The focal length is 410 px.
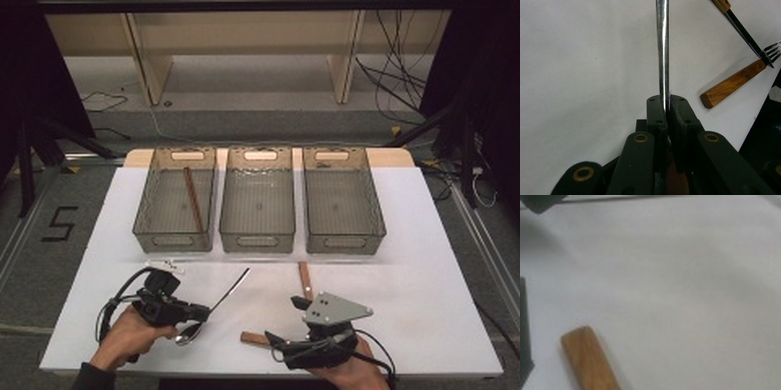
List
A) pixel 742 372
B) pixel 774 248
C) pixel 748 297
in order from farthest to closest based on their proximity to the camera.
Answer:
pixel 774 248 > pixel 748 297 > pixel 742 372

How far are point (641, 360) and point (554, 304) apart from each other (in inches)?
2.25

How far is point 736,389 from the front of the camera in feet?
0.61

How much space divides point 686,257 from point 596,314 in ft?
0.21

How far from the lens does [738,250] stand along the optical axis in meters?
0.24

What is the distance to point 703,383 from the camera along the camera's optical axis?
186 millimetres

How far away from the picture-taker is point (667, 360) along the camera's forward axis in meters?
0.19

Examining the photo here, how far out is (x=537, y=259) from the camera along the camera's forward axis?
0.774 ft

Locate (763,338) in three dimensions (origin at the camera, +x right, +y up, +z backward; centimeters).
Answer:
(5.4, -2.2, -20.1)

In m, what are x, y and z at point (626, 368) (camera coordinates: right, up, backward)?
(-0.012, -0.035, -0.191)

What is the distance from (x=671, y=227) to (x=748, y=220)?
0.05 m

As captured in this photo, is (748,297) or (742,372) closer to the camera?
(742,372)

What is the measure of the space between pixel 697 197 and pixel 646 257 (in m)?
0.07

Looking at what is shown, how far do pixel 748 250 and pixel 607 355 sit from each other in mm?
105

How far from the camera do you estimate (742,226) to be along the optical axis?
0.25 m

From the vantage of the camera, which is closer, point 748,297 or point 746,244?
point 748,297

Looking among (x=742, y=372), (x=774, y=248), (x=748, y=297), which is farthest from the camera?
(x=774, y=248)

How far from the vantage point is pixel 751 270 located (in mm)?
230

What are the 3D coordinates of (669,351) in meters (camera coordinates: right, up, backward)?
(0.009, -0.028, -0.197)

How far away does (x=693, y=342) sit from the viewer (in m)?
0.20

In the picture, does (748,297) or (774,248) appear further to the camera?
(774,248)

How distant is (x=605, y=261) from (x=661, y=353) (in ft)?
0.23

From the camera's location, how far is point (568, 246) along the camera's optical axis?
0.24 meters
